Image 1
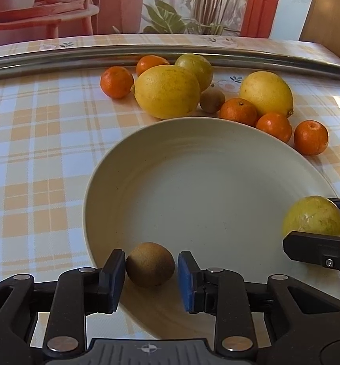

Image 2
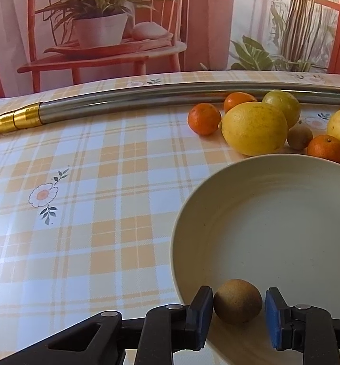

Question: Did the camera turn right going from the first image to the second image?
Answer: no

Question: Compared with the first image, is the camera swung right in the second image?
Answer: no

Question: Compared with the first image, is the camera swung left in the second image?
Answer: yes

